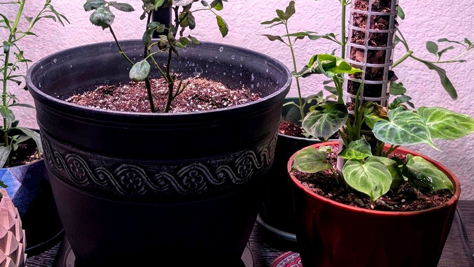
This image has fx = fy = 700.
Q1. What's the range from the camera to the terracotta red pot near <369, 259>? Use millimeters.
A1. 744mm

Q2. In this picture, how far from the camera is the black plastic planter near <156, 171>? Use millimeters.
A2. 726mm

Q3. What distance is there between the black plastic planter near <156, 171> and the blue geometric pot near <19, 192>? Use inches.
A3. 10.3in

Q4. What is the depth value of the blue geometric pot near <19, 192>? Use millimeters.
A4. 907mm

